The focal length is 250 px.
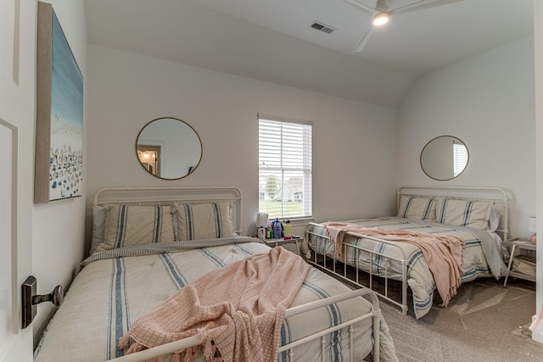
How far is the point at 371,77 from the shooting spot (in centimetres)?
375

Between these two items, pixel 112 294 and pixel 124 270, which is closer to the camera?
pixel 112 294

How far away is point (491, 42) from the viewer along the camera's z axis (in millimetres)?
3115

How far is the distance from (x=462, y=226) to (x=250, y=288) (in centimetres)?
308

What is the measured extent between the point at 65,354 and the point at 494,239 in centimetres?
374

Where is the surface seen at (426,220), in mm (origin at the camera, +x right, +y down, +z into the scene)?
(2235, 575, 3662)

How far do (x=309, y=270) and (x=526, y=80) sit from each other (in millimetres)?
3521

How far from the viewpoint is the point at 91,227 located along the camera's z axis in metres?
2.41

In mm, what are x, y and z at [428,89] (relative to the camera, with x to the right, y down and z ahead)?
(2466, -1436, 3977)

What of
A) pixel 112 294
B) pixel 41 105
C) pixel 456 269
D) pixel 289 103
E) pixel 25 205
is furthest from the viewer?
pixel 289 103

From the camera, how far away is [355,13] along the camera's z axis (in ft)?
8.16

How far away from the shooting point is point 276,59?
121 inches

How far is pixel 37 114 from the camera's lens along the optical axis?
3.45ft

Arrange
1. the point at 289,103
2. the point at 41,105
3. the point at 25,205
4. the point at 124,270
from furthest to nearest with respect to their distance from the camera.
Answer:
1. the point at 289,103
2. the point at 124,270
3. the point at 41,105
4. the point at 25,205

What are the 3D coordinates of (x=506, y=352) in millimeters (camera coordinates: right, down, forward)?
(1653, 1203, 1781)

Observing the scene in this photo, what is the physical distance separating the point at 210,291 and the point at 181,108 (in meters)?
2.12

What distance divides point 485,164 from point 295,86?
2.71 metres

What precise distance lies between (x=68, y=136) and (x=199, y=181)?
4.84 ft

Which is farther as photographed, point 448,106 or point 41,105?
point 448,106

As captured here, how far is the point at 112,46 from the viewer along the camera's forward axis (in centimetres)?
248

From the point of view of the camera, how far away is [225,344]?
96cm

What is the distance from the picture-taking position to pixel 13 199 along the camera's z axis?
0.58m

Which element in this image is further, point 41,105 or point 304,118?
point 304,118
